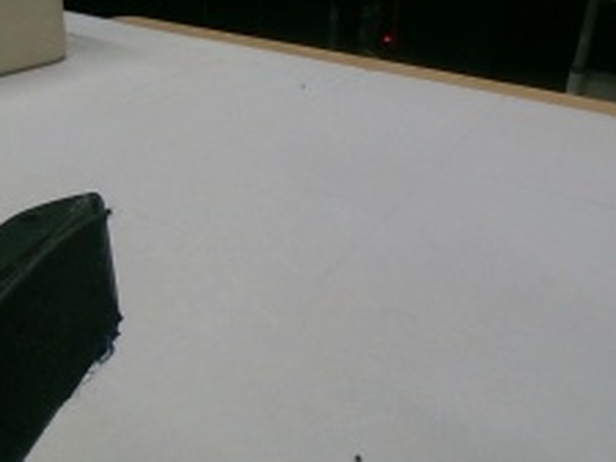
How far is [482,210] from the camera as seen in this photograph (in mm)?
291

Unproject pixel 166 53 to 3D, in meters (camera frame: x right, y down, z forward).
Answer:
(-0.125, -0.158, 0.534)

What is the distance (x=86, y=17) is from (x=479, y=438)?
24.50 inches

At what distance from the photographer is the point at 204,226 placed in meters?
0.277

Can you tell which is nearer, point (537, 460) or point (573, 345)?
point (537, 460)

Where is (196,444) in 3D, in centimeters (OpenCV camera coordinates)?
(-3.1, 6.0, 17.5)

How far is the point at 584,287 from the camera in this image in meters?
0.237

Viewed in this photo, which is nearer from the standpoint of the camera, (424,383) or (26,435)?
(26,435)

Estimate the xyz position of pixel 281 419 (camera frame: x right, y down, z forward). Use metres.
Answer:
(-0.007, 0.055, 0.182)

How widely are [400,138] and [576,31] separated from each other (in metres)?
1.467

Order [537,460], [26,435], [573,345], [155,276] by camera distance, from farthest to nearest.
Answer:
[155,276], [573,345], [537,460], [26,435]

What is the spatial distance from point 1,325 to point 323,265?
18.8cm

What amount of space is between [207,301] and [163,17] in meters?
1.498

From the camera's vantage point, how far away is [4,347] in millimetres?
67

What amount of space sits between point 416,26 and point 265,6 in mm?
511

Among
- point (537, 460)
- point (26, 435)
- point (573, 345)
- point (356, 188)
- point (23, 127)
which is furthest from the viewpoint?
point (23, 127)

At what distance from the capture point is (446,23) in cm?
176.9

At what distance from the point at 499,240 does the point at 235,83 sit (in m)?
0.271

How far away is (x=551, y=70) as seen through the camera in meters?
1.661

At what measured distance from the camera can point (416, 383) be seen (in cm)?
19.3

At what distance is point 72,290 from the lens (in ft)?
0.263

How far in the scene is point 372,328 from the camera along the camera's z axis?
0.710 ft
